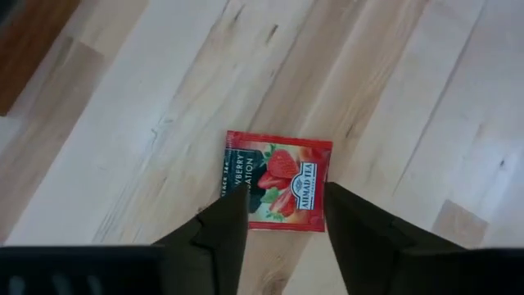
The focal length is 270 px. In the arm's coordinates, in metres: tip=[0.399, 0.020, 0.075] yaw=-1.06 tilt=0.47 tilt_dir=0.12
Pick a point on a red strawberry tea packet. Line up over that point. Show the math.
Red strawberry tea packet: pixel (278, 180)
Where the gripper would land: (258, 187)
Offset right in the image ≈ 0.014 m
Offset up in the image ≈ 0.005 m
Image right, in the arm's axes = (cos(yaw), sin(yaw)) = (cos(-1.06), sin(-1.06)) = (0.489, -0.872)
Image up, in the arm's axes = (-sin(yaw), cos(yaw)) = (0.872, 0.489)
Move = offset right * image right + offset up * image up = 0.014 * (0.489, -0.872) + 0.005 * (0.872, 0.489) = (0.011, -0.010) m
Goal = tip + move = (0.399, 0.020) + (0.011, -0.010) = (0.410, 0.010) m
Length of the move = sqrt(0.011^2 + (-0.010)^2) = 0.015 m
Lined up before the move (within 0.02 m)? 0.015 < 0.02, so yes
